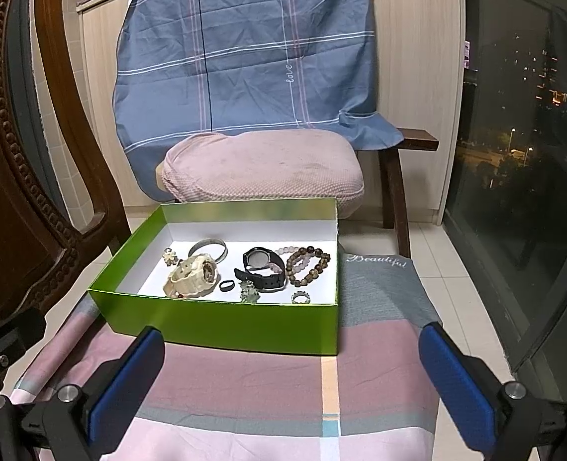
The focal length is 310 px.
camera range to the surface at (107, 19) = 90.3 cm
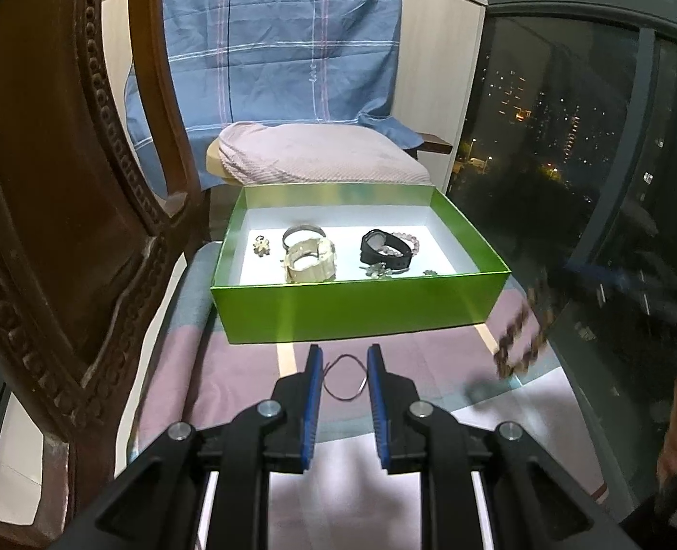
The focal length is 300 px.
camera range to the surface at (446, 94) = 97.4 cm
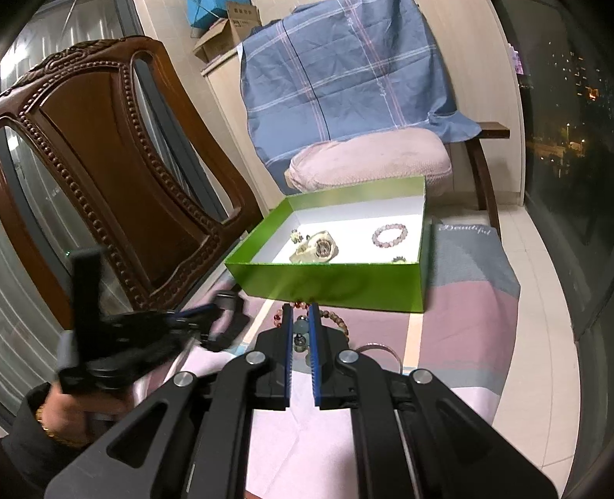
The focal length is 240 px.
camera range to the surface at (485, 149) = 79.0 cm
